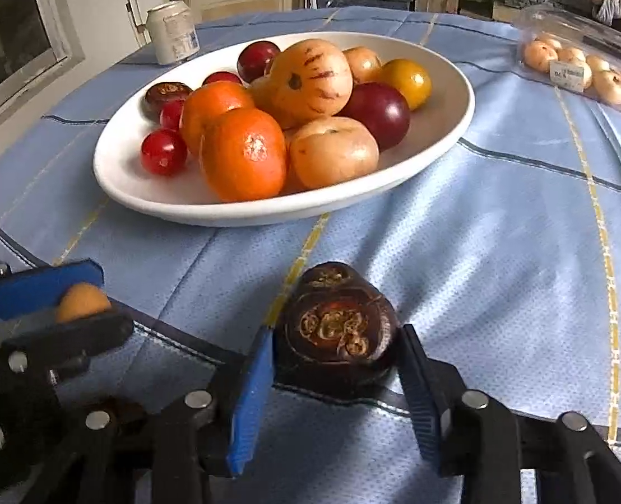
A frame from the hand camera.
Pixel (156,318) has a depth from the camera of 14.8cm.
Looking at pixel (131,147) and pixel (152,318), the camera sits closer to pixel (152,318).
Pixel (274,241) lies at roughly 16.8cm from the camera.
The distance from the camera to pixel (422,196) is 17.2cm.
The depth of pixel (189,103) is 17.3cm.
